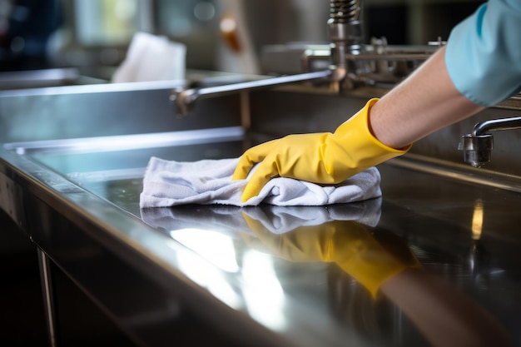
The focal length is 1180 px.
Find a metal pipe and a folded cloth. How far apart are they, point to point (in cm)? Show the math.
Metal pipe: pixel (212, 91), depth ≈ 187.1 cm
Folded cloth: pixel (230, 190), depth ≈ 152.1 cm
Offset in the image plane ≈ 15.7 cm
Depth offset = 187.1 − 152.1 = 35.0 cm
Distance = √(offset in the image plane² + depth offset²) = √(15.7² + 35.0²) = 38.4 cm
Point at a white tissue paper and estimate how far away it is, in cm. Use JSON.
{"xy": [151, 60], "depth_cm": 267.4}
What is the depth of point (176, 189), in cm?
152.0
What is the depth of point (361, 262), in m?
1.24
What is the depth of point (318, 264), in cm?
123.2
